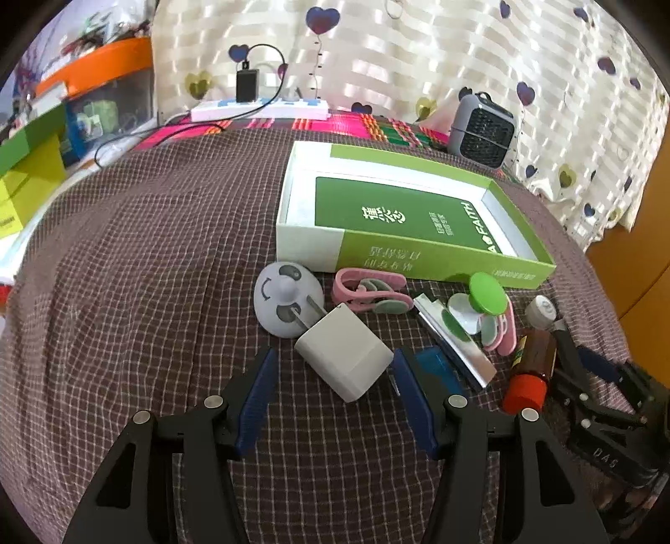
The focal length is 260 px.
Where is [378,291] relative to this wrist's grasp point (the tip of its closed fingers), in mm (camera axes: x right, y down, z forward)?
(26, -31, 15)

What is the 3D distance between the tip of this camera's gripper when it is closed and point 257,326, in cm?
4.4

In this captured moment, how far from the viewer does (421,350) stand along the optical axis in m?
0.144

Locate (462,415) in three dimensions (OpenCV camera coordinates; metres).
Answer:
(0.040, 0.041, 0.065)

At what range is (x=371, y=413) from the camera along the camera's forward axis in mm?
117

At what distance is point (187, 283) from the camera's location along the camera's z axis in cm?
14.6

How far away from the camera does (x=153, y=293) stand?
0.136m

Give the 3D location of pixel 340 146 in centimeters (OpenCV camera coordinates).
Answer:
(0.7, -13.8, 23.2)

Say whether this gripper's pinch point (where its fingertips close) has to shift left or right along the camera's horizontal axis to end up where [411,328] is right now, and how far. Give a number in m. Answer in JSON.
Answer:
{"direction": "right", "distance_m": 0.048}

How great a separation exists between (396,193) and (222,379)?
0.226m

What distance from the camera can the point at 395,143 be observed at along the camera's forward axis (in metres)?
0.363

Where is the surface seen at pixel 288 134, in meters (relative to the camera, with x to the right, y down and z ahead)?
(-0.061, -0.200, 0.297)

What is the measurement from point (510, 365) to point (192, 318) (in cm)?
20.9

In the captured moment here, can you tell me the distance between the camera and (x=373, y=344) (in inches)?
4.75

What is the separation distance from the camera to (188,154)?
0.237 metres

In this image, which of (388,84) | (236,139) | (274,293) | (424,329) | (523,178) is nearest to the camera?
(274,293)

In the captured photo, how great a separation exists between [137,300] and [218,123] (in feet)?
1.205

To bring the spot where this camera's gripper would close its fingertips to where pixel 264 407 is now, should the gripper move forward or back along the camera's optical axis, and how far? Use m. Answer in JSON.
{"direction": "back", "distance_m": 0.040}

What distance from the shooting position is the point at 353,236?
0.141 meters

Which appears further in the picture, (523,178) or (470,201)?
(523,178)

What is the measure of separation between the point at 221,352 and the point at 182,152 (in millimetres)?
245

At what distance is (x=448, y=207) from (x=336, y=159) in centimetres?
12.8

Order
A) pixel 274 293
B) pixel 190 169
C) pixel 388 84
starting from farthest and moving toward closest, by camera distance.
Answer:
pixel 388 84 → pixel 190 169 → pixel 274 293

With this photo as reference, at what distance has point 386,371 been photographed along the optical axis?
0.132 meters

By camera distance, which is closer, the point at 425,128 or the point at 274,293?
the point at 274,293

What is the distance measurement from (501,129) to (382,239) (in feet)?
1.245

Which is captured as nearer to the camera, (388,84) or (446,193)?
(446,193)
